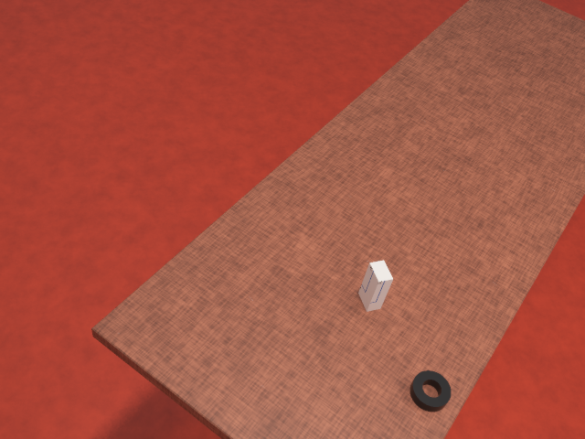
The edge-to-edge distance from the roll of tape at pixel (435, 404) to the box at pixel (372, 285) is 142 mm.
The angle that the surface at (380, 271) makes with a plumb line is 89 degrees.
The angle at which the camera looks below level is 48 degrees.
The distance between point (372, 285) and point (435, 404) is 221 mm.
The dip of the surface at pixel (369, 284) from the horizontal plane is 90 degrees.
